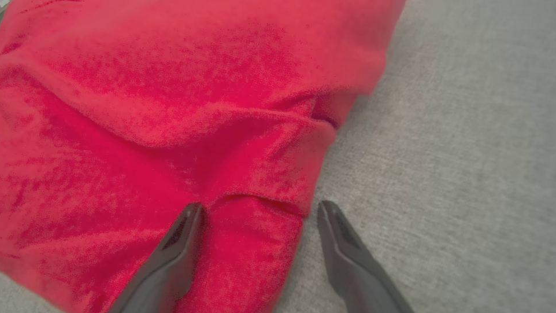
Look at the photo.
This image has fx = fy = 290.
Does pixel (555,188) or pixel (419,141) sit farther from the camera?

Pixel (419,141).

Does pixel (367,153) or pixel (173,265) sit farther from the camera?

Pixel (367,153).

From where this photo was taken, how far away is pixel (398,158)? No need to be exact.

11 cm.

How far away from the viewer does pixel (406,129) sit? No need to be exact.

12 cm.

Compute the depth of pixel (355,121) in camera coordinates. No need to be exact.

13 cm.

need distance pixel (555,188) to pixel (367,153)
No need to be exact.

6 cm.

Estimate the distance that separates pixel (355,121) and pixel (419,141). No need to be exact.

3 cm.

